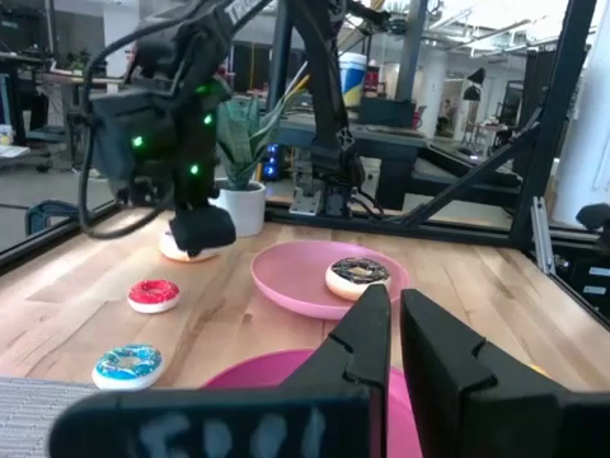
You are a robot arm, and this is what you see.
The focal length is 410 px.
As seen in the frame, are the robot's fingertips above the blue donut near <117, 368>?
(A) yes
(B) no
A
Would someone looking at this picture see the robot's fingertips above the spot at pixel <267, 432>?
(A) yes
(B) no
A
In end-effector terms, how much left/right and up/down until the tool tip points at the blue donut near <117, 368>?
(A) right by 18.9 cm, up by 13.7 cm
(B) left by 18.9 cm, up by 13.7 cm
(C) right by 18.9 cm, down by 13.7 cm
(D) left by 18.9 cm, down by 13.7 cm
D
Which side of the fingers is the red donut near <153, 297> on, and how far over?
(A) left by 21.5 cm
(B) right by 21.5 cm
A
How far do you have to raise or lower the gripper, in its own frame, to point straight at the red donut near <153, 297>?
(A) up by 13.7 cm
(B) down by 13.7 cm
B
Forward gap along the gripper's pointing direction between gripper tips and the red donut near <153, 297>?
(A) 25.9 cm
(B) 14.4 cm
A
